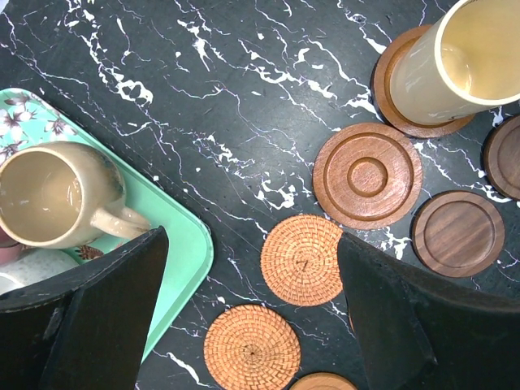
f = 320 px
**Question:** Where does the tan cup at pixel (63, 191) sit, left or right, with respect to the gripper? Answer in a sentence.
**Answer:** To line up with the tan cup at pixel (63, 191), the gripper must shift left.

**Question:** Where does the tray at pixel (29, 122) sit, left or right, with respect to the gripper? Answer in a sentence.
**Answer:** To line up with the tray at pixel (29, 122), the gripper must shift left.

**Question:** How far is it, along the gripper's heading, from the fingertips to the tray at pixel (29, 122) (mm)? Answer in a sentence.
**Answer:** Moving straight along its axis, the tool tip reaches the level of the tray at pixel (29, 122) after 212mm.

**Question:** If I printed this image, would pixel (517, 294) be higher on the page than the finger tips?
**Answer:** No.

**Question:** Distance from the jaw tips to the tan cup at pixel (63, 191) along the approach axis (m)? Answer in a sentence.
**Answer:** Moving straight along its axis, the tool tip reaches the level of the tan cup at pixel (63, 191) after 0.138m.

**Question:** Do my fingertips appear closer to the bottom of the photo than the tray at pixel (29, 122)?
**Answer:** Yes.

